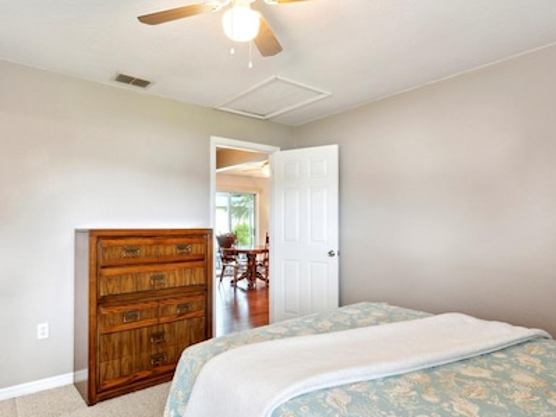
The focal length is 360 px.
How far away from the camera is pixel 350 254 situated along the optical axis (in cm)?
356

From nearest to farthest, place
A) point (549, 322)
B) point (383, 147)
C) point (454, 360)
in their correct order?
point (454, 360) → point (549, 322) → point (383, 147)

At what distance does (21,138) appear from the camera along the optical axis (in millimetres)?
2526

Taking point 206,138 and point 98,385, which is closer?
point 98,385

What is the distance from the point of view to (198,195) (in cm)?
340

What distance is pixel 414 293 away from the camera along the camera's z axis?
305 centimetres

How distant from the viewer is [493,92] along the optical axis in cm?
264

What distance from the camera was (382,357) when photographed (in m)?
1.29

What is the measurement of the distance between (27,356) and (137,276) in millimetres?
968

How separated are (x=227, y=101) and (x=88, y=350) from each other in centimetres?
232

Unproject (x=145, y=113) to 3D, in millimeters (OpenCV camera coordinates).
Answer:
(-1156, -820, 3127)

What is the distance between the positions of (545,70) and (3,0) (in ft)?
10.5

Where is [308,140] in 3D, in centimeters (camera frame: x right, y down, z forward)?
(34, -76, 408)

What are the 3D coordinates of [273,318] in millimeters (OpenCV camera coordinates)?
(-48, 1200, 3835)

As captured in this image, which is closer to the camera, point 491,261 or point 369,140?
point 491,261

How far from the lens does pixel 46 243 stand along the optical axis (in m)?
2.59

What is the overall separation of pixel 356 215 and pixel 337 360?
2.40 meters

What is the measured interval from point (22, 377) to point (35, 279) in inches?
27.1

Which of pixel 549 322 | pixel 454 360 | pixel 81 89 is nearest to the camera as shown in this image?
pixel 454 360

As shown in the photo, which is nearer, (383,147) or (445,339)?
(445,339)

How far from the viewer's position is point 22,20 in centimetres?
203

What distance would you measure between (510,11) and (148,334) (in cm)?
303

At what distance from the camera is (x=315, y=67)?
106 inches
